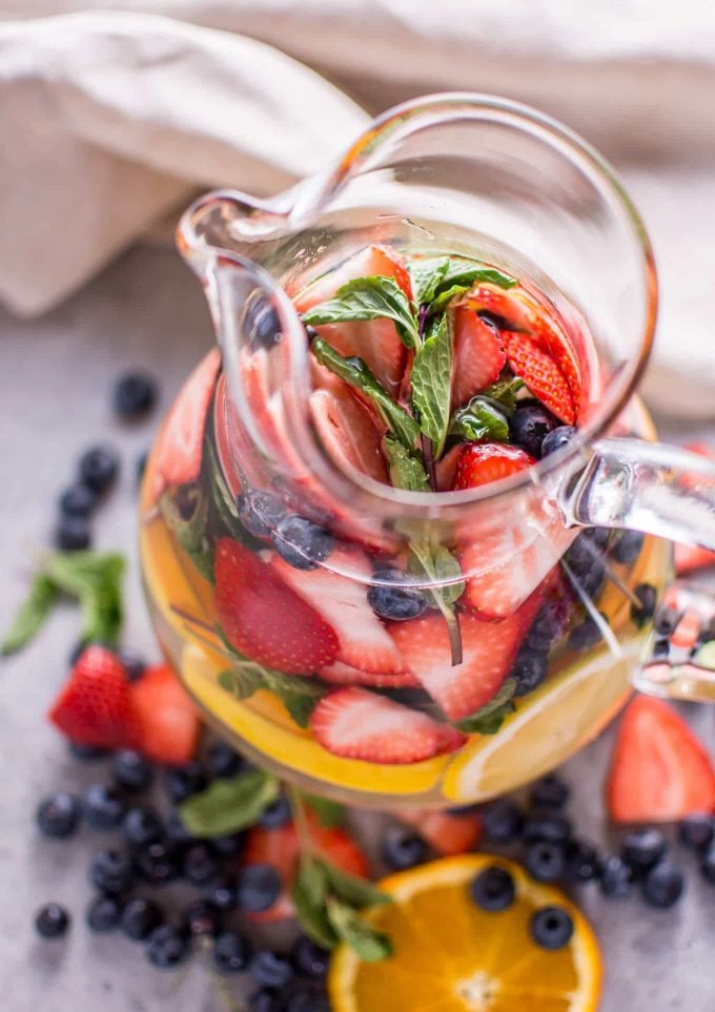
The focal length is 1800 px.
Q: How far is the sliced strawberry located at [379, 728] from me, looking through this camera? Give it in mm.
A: 483 mm
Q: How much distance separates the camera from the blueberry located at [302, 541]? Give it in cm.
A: 44.2 cm
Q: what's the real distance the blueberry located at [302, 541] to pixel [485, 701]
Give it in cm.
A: 7.4 cm
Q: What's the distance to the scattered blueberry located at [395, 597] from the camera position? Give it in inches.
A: 17.5 in
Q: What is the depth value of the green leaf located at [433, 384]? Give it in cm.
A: 45.2 cm
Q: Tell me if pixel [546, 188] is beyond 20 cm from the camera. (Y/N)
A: Y
